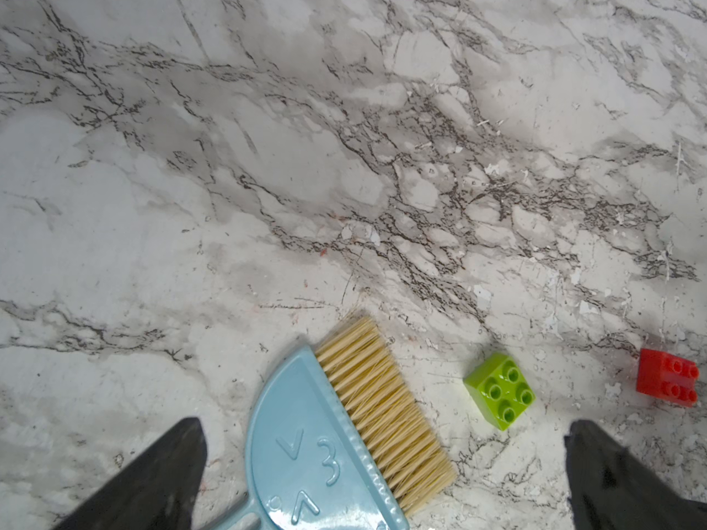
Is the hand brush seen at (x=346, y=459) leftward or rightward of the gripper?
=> left
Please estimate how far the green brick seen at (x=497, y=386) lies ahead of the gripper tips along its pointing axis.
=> about 0.10 metres
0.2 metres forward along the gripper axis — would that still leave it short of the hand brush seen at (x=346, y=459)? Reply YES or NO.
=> NO
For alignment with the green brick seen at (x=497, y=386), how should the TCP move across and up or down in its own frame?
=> right by 0.07 metres; down by 0.10 metres
